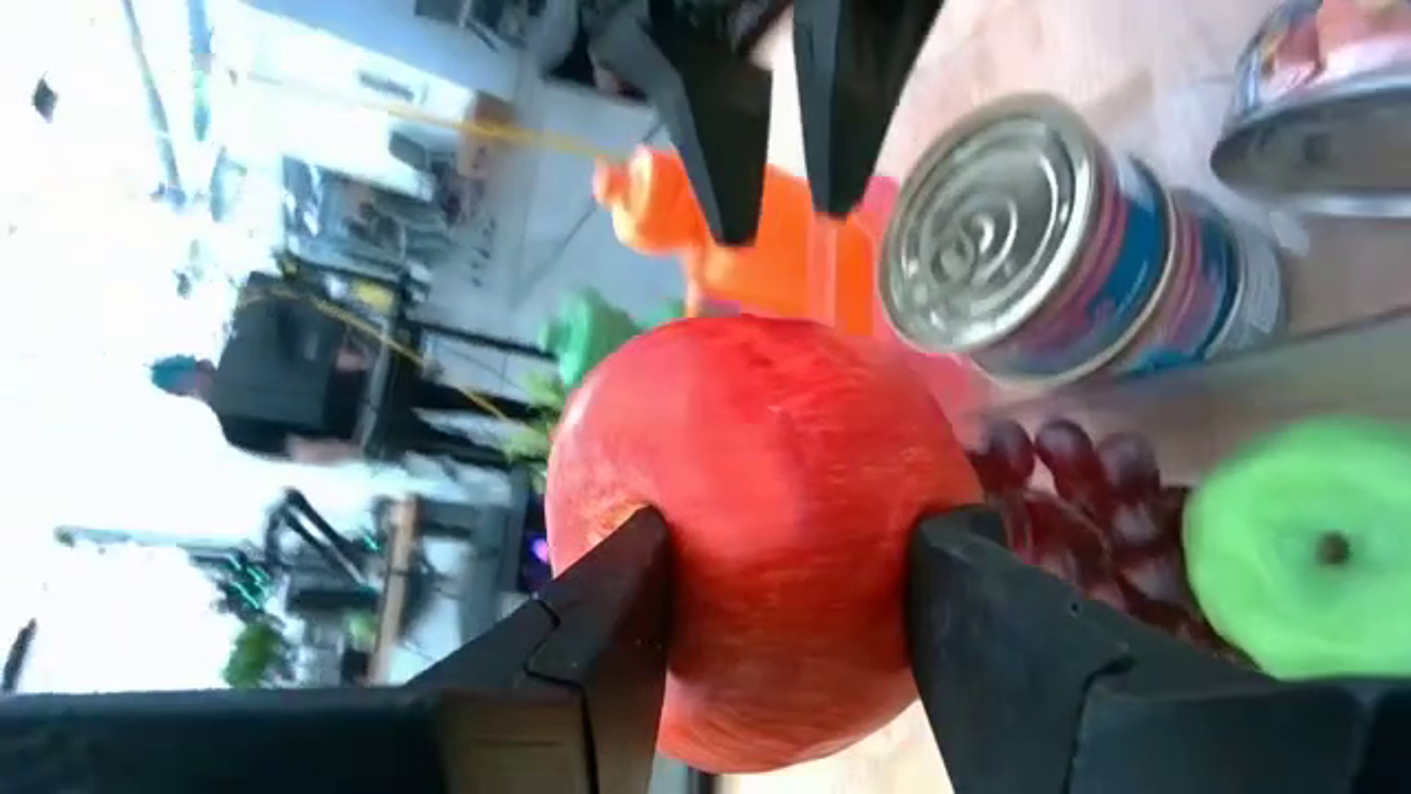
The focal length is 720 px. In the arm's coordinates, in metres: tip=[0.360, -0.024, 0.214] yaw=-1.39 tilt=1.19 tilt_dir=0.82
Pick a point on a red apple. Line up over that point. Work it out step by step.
Red apple: at (750, 530)
Spot straight below the gripper: (777, 528)
Error right in the picture ≈ 0.007 m (measured parallel to the ground, though from here the point appears left of the landing spot)
Error up in the picture ≈ -0.004 m
Picture right, in the arm's axes = (cos(yaw), sin(yaw)) = (cos(-1.39), sin(-1.39)) = (0.180, -0.984)
Picture up, in the arm's axes = (-sin(yaw), cos(yaw)) = (0.984, 0.180)
Move = error right × picture right + error up × picture up = 0.007 × (0.180, -0.984) + (-0.004) × (0.984, 0.180) = (-0.003, -0.008) m
Goal = tip + move = (0.360, -0.024) + (-0.003, -0.008) = (0.357, -0.032) m
Distance to move = √((-0.003)² + (-0.008)²) = 0.009 m
Lined up before the move (within 0.02 m)? 0.009 < 0.02, so yes
